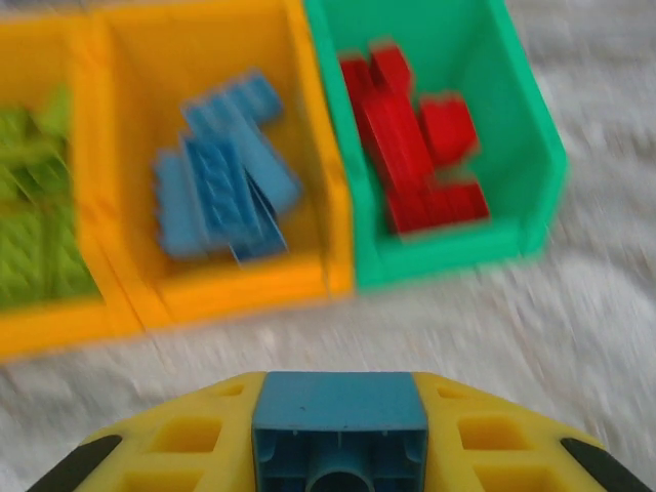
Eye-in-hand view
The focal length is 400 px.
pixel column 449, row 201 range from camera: 26.2 centimeters
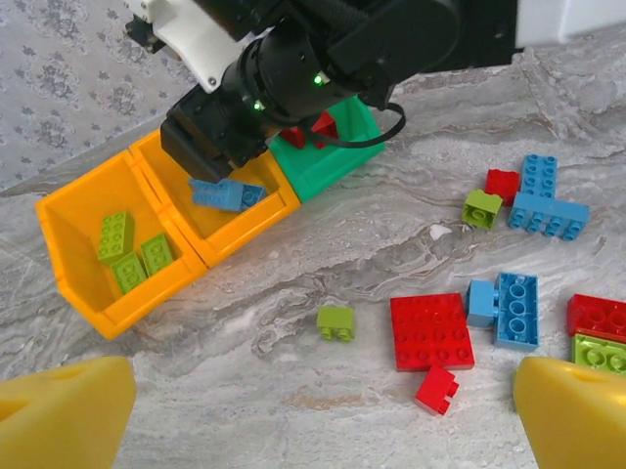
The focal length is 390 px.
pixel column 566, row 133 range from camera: 43.9 centimeters
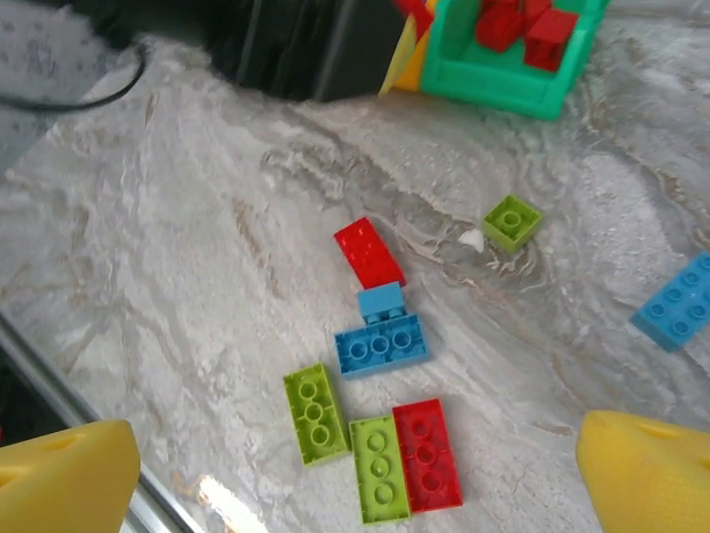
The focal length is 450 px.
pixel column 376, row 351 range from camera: 32.9 centimeters
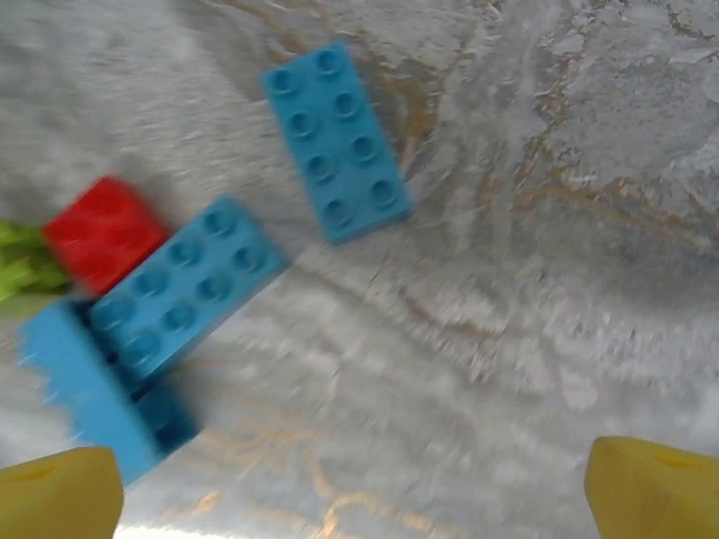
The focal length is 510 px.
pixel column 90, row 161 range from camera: 19.8 centimeters
